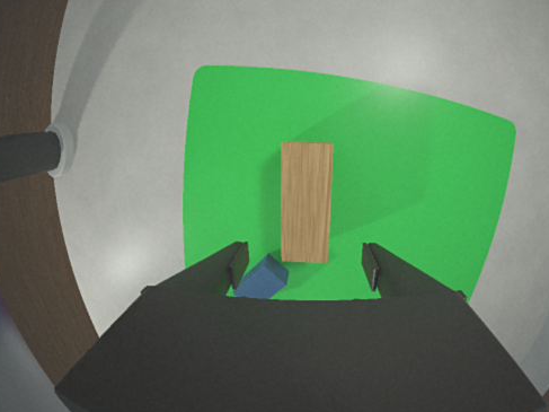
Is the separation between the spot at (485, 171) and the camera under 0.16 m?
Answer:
no
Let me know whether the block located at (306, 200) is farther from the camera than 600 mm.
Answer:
no
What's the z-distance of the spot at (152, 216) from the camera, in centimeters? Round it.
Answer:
around 34 cm
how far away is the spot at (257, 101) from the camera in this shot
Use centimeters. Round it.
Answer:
around 27 cm
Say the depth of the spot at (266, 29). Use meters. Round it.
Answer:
around 0.25 m
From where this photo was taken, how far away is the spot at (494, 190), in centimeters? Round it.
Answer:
around 25 cm
